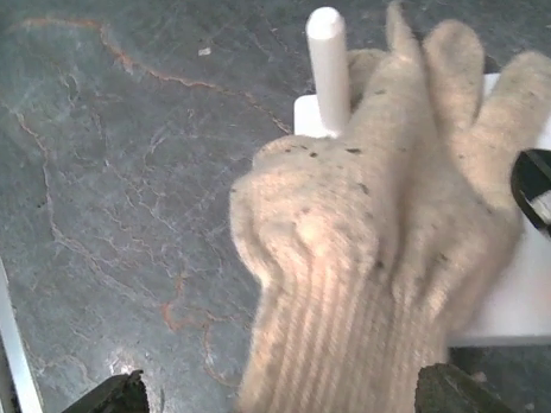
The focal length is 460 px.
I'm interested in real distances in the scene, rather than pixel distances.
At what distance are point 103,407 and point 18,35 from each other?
326 millimetres

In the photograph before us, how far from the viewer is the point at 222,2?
29.3 centimetres

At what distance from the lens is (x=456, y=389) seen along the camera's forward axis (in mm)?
74

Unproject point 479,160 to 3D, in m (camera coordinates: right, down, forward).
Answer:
(0.081, -0.018, 0.186)

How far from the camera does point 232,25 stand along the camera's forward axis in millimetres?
282

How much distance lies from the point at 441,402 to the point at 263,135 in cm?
17.9

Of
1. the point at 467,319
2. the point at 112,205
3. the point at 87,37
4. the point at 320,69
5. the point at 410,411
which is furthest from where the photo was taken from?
the point at 87,37

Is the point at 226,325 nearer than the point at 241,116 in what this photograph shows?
Yes

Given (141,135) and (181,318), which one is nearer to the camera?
(181,318)

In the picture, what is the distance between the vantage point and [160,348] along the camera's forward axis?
19.6cm

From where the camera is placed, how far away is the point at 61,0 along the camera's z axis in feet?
1.08

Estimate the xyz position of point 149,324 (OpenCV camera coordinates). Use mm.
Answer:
(-57, 53, 202)

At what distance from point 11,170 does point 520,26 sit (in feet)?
0.94

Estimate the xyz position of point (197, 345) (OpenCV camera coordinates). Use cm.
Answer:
(-3.3, 6.0, 19.4)

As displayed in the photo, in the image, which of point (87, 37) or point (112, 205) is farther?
point (87, 37)

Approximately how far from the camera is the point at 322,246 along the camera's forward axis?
0.403ft

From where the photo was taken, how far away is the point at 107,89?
0.28 meters

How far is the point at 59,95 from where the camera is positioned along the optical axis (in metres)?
0.28

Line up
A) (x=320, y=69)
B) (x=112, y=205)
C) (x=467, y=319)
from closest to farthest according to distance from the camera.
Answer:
(x=467, y=319), (x=320, y=69), (x=112, y=205)

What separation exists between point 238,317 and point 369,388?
8.8 cm

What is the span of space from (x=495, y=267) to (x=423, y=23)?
154 millimetres

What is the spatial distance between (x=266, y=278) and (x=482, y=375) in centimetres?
10.3

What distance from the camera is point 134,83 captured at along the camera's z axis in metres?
0.28
